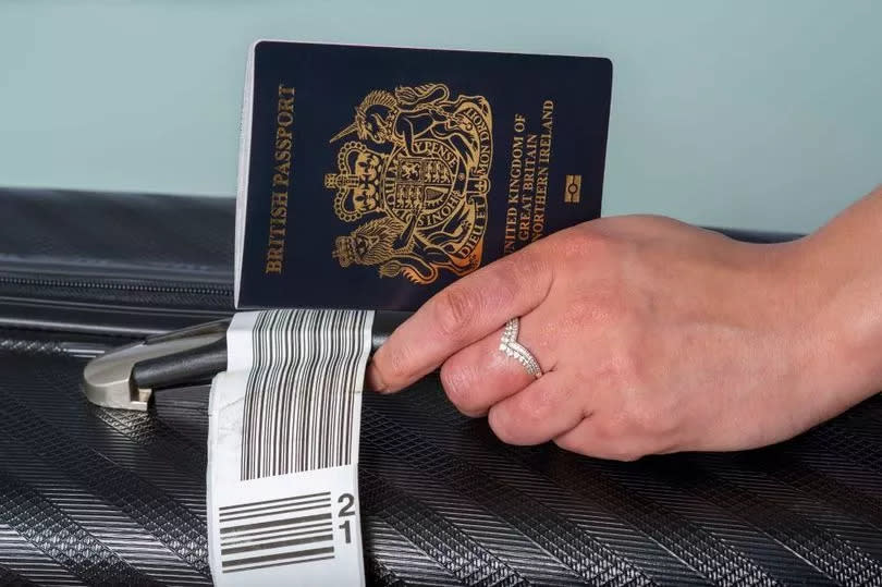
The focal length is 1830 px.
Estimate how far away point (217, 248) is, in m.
0.756
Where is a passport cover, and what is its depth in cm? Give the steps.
Position in the image: (408, 169)
Edge pixels: (239, 208), (608, 117)
Apparent size = sqrt((608 - 239)^2 + (208 - 117)^2) = 380 px
Real size: about 12.9 cm
Distance from the camera = focal length * real size / apparent size = 1830 * 12.9 / 380 = 62.1 cm
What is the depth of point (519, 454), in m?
0.617
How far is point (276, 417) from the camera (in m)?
0.601
